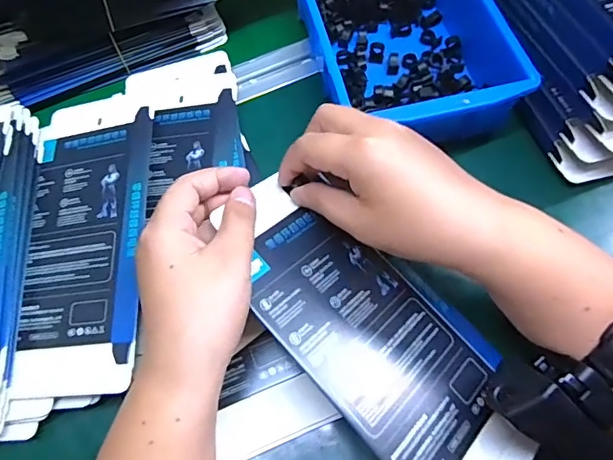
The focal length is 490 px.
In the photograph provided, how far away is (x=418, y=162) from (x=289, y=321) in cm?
11.3

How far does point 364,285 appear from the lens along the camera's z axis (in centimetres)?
31.4

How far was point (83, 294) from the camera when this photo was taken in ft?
1.03

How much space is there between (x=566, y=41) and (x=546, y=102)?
0.153ft

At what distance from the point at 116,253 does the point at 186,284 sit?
9.8cm

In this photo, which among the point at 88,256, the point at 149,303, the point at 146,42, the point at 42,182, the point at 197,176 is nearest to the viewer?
the point at 149,303

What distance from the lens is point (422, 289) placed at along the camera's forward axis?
328 millimetres

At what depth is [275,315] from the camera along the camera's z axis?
0.928 feet

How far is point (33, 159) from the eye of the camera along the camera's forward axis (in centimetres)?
36.2

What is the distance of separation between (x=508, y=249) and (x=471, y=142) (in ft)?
0.50

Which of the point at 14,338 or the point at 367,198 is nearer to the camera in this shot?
the point at 367,198

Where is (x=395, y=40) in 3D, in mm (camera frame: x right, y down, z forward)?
(77, -168, 433)

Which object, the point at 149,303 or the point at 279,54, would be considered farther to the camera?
the point at 279,54

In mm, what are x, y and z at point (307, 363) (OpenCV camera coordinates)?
(-1, 72, 276)

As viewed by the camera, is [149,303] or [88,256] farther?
[88,256]

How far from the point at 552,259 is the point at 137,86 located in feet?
1.11

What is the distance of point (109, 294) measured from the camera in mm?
312

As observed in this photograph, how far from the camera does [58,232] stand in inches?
13.30

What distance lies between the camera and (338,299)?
302 mm

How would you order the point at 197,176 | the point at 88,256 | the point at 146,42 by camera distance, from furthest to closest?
1. the point at 146,42
2. the point at 88,256
3. the point at 197,176

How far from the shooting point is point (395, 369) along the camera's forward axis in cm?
29.4

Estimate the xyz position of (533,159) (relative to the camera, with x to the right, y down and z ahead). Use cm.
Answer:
(17.2, -5.5, 39.3)

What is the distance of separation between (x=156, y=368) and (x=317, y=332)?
9.1cm
